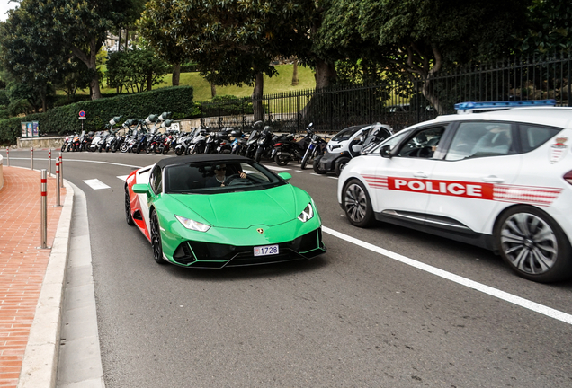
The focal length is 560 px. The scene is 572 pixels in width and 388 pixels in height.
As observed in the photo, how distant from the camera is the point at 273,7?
76.6ft

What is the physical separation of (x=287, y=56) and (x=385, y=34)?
9.54m

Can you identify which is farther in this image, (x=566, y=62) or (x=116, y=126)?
(x=116, y=126)

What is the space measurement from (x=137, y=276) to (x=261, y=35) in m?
19.8

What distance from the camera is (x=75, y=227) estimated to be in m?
9.52

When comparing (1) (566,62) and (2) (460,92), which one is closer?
(1) (566,62)

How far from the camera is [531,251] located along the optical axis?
545 centimetres

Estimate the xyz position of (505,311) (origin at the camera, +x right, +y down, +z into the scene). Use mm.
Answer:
(1851, 988, 4727)

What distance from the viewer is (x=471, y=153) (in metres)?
6.36

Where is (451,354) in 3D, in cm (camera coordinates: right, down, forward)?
(114, 111, 389)

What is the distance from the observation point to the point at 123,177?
722 inches

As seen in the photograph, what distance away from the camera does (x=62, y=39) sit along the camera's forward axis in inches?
1953

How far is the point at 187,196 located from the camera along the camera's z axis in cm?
654

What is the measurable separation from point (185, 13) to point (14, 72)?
33.6 m

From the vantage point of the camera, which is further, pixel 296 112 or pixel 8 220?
pixel 296 112

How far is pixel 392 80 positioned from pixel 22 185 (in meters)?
13.7

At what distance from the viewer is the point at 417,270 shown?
19.9 ft

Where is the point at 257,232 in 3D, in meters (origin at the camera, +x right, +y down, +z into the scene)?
(-0.29, 0.40, 5.84)

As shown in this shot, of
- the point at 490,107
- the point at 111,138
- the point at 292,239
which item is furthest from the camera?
the point at 111,138

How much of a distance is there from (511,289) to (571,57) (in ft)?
36.7

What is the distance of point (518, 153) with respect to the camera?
5.76 metres

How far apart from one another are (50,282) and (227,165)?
2677 mm

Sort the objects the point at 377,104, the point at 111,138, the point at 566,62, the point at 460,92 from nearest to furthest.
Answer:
1. the point at 566,62
2. the point at 460,92
3. the point at 377,104
4. the point at 111,138
